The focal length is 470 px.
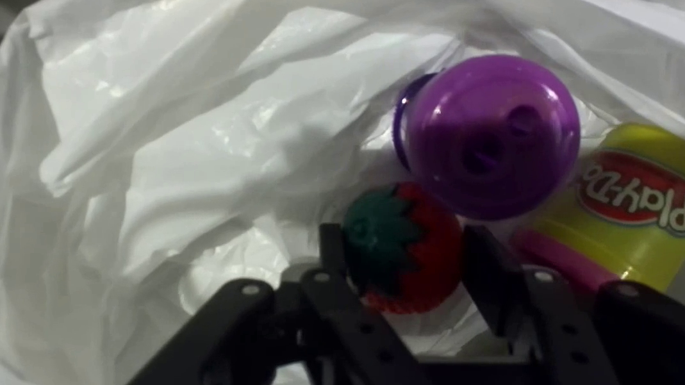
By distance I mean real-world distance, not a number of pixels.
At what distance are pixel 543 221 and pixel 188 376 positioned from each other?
13.4cm

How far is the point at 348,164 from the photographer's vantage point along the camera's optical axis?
172mm

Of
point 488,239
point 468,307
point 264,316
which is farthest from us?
point 468,307

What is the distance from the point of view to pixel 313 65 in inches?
5.82

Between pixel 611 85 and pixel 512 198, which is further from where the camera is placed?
pixel 611 85

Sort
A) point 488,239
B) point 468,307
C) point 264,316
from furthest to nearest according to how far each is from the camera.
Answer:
point 468,307, point 488,239, point 264,316

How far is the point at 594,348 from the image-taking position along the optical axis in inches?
3.66

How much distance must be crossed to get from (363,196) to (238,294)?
73mm

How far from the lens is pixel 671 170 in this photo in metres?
0.158

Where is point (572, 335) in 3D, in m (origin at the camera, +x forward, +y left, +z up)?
(0.097, -0.046, -0.029)

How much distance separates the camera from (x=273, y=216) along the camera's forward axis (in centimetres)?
16.1

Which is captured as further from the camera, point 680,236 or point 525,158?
point 680,236

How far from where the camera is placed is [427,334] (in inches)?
7.75

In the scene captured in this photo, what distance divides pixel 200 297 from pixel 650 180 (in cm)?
16.1

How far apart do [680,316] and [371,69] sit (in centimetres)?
10.6

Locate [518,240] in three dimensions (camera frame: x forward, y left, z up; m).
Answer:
(0.176, -0.064, -0.018)

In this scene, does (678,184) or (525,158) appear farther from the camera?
(678,184)

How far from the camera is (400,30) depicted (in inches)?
6.37

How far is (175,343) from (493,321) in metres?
0.092

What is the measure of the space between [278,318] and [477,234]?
0.075 m

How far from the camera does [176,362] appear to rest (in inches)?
3.58

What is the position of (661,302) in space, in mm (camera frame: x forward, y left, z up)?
(117, -76, -26)

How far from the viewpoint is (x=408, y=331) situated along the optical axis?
0.196 meters
